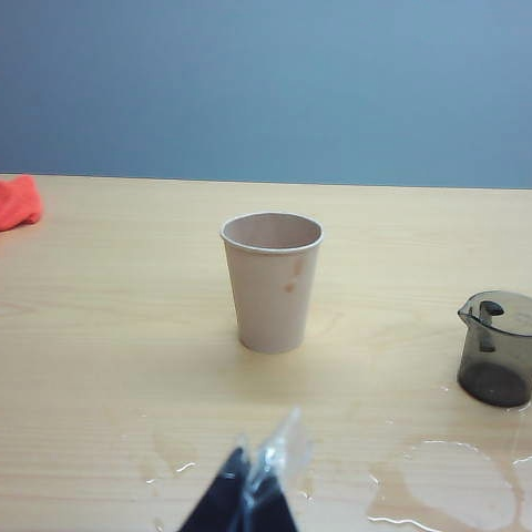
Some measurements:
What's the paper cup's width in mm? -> 61
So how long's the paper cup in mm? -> 110
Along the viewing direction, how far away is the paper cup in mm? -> 342
